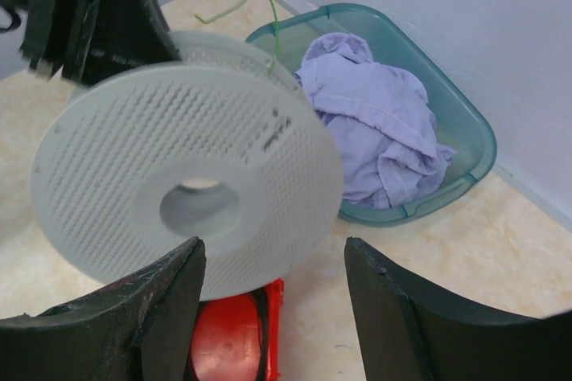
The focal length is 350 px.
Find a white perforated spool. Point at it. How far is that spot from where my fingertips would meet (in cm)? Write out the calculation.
Where the fingertips would meet: at (276, 243), depth ≈ 14.9 cm
White perforated spool: at (175, 124), depth ≈ 19.0 cm
Forward = object depth - fingertip depth = 19.0 - 14.9 = 4.1 cm
Right of the fingertips ≈ -5.6 cm
Down from the fingertips ≈ -5.9 cm
Straight-line distance = sqrt(forward^2 + right^2 + down^2) = sqrt(4.1^2 + (-5.6)^2 + (-5.9)^2) = 9.1 cm
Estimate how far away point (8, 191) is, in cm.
49.7
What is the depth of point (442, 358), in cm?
6.2
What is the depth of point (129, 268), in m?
0.254
